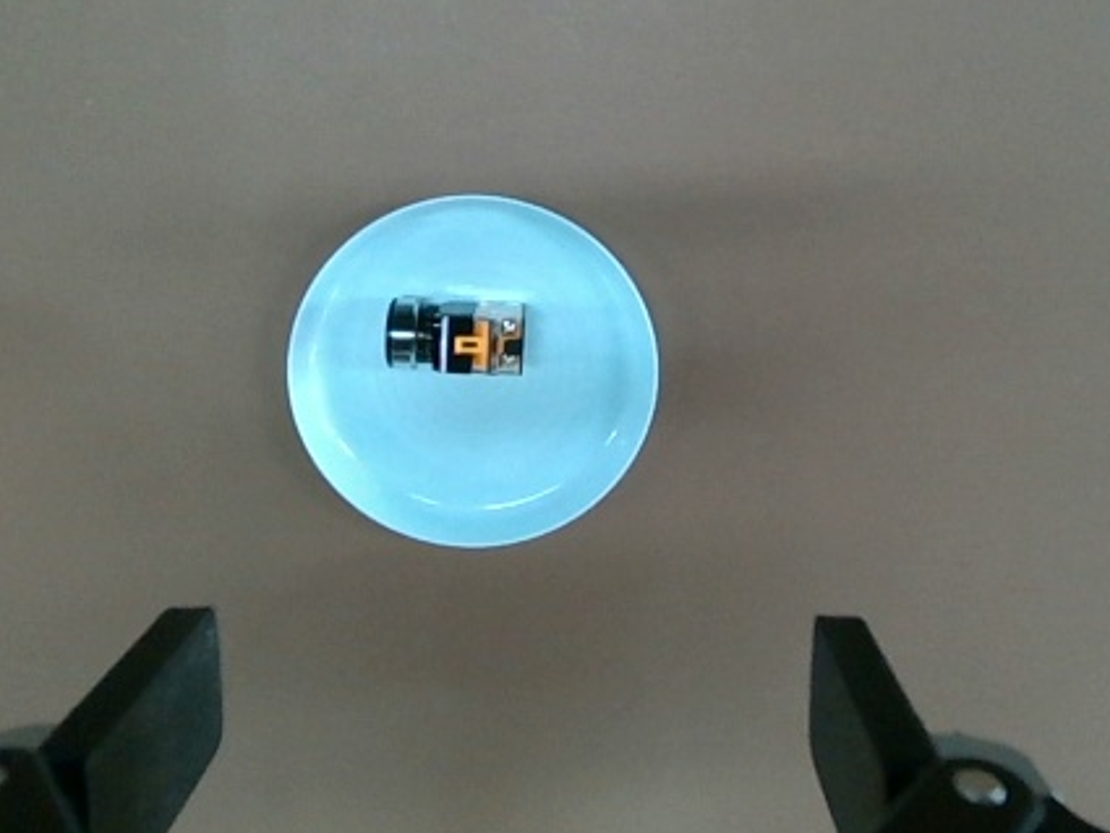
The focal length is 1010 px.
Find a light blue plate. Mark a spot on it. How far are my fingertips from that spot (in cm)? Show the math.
Where the fingertips would meet: pixel (525, 641), depth ≈ 16.4 cm
Light blue plate: pixel (447, 458), depth ≈ 53.0 cm
Ahead = object depth − fingertip depth = 53.0 − 16.4 = 36.6 cm
Right of the fingertips ≈ -6.5 cm
Down from the fingertips ≈ 3.7 cm
Total distance = √(ahead² + right² + down²) = √(36.6² + (-6.5)² + 3.7²) = 37.4 cm
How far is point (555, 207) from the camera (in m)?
0.510
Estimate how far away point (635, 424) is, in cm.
52.3
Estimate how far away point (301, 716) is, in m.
0.559
